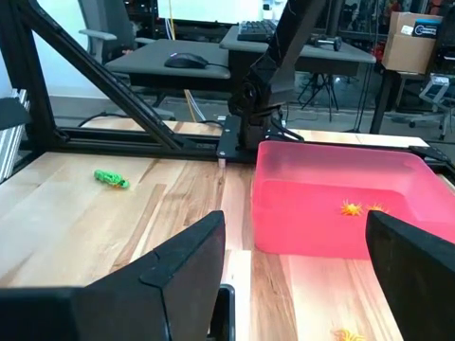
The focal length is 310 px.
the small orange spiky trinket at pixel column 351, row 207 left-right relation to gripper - Right
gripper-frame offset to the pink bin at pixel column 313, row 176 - Right: 0.059 metres, then down: 0.136 metres, then forward: 0.386 metres
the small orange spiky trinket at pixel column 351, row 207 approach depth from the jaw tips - 0.314 metres
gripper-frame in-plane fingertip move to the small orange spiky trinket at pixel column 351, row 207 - Right: 0.108 metres, then down: 0.158 metres
